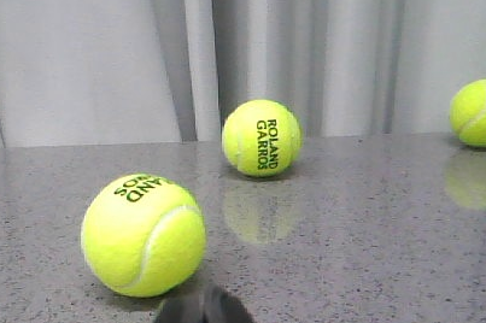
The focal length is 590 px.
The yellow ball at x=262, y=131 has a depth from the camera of 49 centimetres.
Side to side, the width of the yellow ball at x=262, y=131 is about 7 centimetres.
